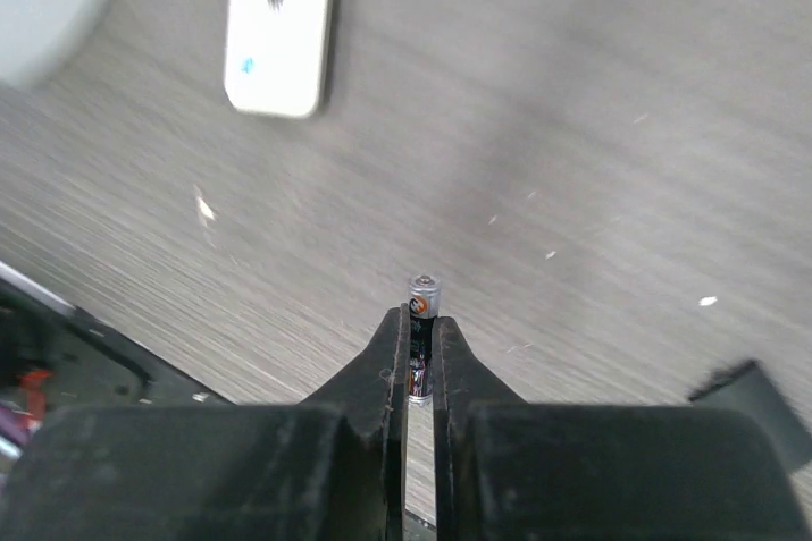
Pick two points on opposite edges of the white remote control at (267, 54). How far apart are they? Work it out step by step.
Actual size ≈ 5.5 cm
Edge pixels: (226, 52), (326, 58)
Size in the image = sqrt((326 - 226)^2 + (58 - 52)^2) = 100 px
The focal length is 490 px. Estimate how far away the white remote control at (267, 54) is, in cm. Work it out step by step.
Distance from the camera = focal length * actual size / size in the image = 490 * 5.5 / 100 = 26.9 cm
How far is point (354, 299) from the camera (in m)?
0.288
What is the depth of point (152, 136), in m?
0.300
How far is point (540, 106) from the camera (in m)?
0.254
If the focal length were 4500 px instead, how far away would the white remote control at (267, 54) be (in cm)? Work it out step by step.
Distance from the camera = focal length * actual size / size in the image = 4500 * 5.5 / 100 = 247.5 cm
